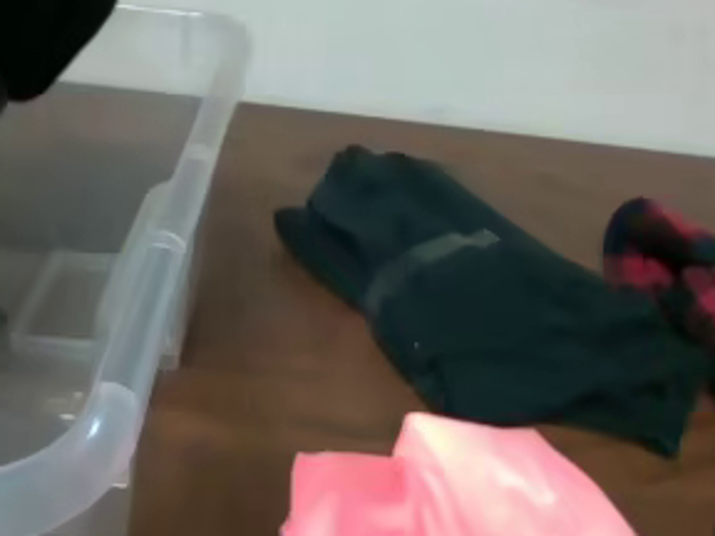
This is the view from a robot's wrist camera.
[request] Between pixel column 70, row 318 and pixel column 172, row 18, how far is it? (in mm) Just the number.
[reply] 143
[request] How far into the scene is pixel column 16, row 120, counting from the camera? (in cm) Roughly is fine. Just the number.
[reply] 36
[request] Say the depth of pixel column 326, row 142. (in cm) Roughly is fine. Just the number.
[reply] 56
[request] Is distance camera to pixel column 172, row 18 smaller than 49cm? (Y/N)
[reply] Y
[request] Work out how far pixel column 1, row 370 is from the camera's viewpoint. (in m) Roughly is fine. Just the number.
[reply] 0.33
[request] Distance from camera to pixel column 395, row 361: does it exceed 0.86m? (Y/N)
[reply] N
